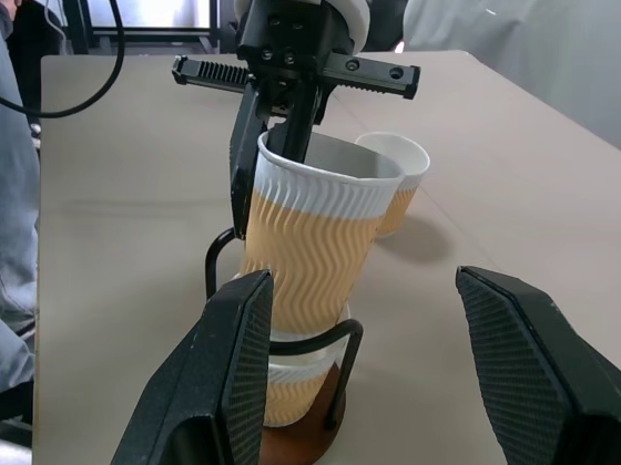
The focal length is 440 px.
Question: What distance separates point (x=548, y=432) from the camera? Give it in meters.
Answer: 0.065 m

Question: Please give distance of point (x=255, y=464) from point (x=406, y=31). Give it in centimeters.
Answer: 118.2 cm

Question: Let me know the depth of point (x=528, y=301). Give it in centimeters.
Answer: 7.8 cm

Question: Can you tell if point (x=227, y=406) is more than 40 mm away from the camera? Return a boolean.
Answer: True

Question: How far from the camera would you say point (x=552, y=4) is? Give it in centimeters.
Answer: 87.5 cm

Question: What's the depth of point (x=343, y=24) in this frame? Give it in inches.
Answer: 7.9 in

